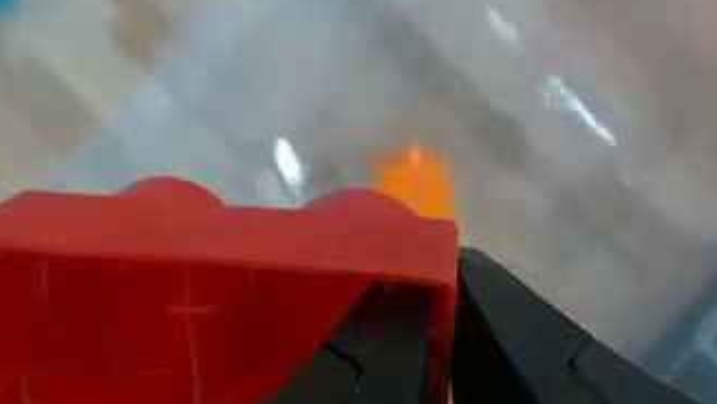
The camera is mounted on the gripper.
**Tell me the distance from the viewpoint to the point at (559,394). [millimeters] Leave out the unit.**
64

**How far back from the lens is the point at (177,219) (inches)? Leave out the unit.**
4

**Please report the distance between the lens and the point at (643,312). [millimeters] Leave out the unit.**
334

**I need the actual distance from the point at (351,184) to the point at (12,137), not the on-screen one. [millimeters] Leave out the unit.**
159

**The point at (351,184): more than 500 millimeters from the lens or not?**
no

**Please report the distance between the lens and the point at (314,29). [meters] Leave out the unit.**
0.32

